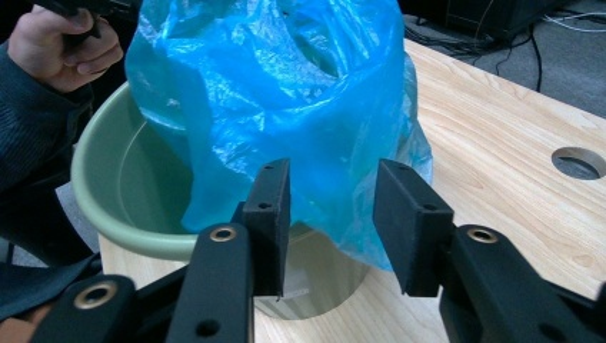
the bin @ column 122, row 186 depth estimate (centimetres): 23.3
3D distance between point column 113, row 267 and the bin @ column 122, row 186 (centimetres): 19.5
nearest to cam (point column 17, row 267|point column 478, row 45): point column 17, row 267
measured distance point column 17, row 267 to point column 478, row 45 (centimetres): 180.7
